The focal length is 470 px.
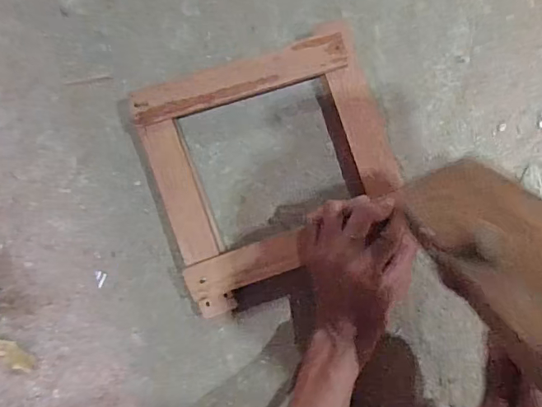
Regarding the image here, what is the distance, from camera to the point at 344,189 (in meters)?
0.456

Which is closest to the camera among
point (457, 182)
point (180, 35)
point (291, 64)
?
point (457, 182)

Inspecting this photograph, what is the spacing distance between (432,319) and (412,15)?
293 mm

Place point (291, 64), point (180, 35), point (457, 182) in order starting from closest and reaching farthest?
1. point (457, 182)
2. point (291, 64)
3. point (180, 35)

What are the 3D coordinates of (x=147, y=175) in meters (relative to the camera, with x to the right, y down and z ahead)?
(-0.125, -0.028, 0.477)

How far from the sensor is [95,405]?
19.36 inches

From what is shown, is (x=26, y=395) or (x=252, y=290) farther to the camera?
(x=26, y=395)

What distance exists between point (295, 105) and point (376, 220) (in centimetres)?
14.9

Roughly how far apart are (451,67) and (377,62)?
2.84 inches

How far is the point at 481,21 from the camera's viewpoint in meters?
0.447

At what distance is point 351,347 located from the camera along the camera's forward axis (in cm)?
39.4

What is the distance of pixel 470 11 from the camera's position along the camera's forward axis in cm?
44.6

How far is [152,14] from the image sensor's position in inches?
19.00

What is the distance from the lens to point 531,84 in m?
0.451

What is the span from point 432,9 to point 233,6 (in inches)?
7.76

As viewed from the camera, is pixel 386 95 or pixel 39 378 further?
pixel 39 378

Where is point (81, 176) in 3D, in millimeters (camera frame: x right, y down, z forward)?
(-196, -28, 489)

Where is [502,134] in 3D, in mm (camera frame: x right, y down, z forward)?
(227, -68, 449)

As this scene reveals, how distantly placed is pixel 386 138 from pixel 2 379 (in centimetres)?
46.8

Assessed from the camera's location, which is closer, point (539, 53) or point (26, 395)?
point (539, 53)

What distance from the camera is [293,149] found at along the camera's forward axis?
46.7 centimetres

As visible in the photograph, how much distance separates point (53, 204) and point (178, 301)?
167 mm

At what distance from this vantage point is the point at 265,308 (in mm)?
464
